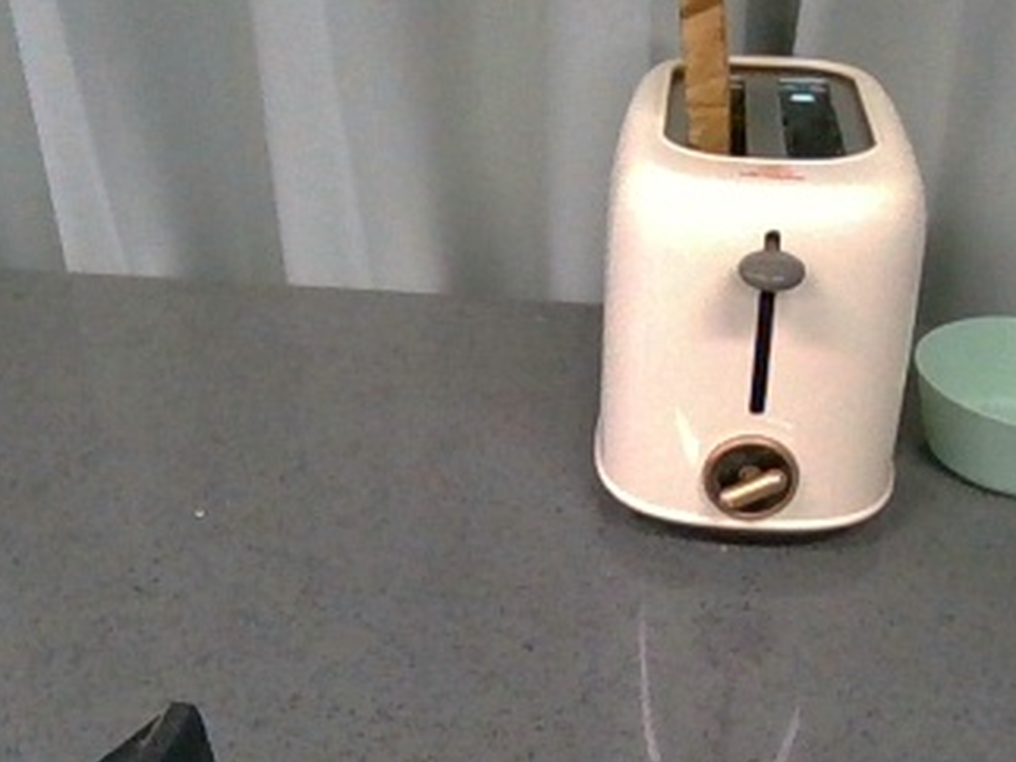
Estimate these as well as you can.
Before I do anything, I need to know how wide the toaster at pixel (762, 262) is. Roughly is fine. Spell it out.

one hundred twenty-five millimetres

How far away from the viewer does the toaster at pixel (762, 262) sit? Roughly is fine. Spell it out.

four hundred sixty-six millimetres

